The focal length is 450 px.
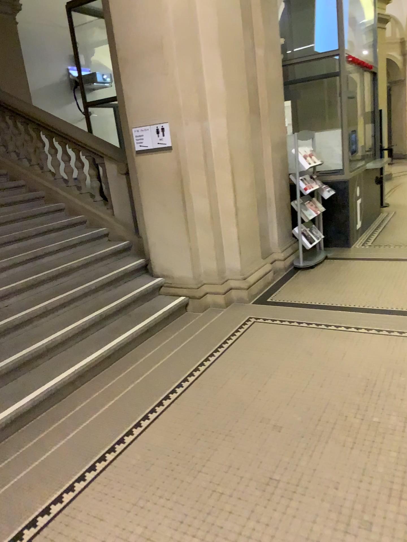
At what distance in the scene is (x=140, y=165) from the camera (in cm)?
436

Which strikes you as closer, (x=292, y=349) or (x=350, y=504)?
(x=350, y=504)

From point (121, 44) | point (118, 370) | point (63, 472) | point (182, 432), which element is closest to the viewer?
point (63, 472)

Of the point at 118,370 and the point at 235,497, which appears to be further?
the point at 118,370

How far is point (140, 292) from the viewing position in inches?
175

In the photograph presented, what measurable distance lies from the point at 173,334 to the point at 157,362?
509 mm

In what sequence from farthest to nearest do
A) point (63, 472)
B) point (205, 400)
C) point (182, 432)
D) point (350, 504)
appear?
point (205, 400) → point (182, 432) → point (63, 472) → point (350, 504)

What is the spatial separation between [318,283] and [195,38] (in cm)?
267

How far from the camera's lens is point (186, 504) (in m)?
2.06

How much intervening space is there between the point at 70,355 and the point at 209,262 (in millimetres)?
1722

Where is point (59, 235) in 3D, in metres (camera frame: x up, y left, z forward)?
(0.33, 1.58, 4.97)

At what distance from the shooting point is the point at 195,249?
175 inches

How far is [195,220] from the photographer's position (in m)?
4.41

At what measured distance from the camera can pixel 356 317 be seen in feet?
12.6

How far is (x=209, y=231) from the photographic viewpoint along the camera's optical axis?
4.51 metres

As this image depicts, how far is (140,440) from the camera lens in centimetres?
256

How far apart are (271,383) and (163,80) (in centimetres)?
280

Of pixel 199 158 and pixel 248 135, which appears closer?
pixel 199 158

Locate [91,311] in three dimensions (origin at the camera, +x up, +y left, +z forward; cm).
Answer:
(-41, 98, 397)

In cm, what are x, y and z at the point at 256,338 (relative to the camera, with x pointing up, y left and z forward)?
(-61, -44, 369)

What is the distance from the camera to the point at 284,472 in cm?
219

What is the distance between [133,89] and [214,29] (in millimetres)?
897

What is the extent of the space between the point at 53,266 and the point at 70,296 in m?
0.49
